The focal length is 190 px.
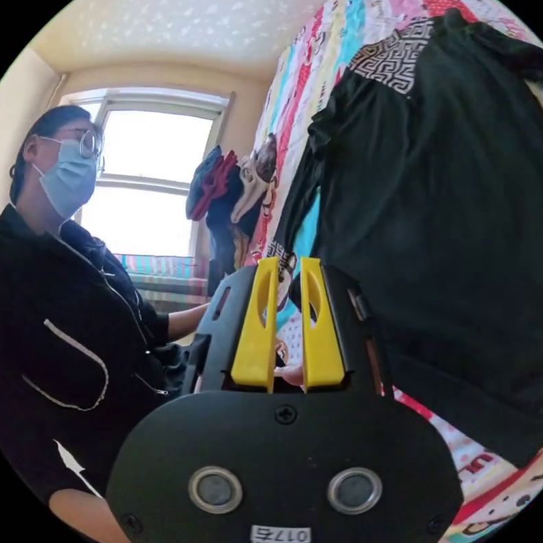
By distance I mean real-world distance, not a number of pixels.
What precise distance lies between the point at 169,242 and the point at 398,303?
177.2 centimetres

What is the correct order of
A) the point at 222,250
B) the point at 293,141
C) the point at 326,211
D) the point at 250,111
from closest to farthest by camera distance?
the point at 326,211
the point at 293,141
the point at 222,250
the point at 250,111

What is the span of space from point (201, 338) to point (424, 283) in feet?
0.664

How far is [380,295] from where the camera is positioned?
0.209m

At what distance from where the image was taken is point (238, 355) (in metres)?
0.068

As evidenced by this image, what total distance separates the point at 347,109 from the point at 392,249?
0.979ft

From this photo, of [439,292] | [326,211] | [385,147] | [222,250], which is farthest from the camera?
[222,250]

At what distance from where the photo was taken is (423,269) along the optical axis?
6.24 inches

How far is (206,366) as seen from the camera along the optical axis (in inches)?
2.52

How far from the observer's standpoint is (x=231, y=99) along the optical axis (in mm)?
1155

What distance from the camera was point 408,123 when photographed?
165 mm

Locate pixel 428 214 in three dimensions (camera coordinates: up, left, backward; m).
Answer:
(0.060, -0.165, -0.154)

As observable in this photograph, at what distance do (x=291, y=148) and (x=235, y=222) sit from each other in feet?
1.270

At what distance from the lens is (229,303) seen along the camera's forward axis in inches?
3.43

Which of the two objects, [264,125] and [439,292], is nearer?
[439,292]

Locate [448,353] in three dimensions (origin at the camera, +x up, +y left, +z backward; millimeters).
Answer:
(-77, -161, -119)

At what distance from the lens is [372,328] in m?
0.071

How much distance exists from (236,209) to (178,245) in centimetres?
109.7

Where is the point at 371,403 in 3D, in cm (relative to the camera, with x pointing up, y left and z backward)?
(-4.0, -2.9, -4.4)

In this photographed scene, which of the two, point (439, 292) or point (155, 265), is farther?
point (155, 265)

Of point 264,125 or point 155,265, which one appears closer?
point 264,125

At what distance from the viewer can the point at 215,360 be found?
0.066m

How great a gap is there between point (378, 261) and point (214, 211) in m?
0.680
